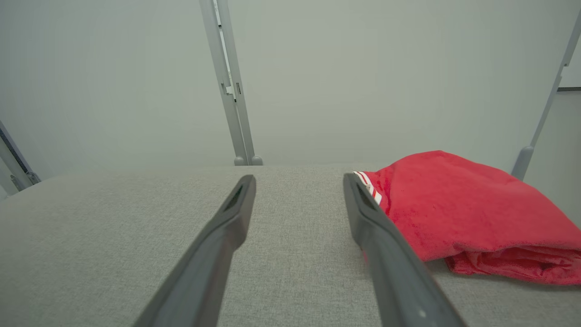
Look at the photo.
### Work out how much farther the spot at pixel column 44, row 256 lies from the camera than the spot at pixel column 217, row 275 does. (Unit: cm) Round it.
Just about 23 cm.

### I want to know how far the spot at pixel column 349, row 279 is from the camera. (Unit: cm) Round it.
It's 23 cm away.

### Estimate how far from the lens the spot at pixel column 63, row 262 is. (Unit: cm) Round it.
It's 28 cm away.

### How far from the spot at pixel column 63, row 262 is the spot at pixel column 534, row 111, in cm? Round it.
It comes to 120 cm.

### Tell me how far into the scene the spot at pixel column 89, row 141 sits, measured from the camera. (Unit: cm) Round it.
It's roughly 89 cm from the lens.

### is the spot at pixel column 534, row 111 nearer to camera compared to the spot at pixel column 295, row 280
No

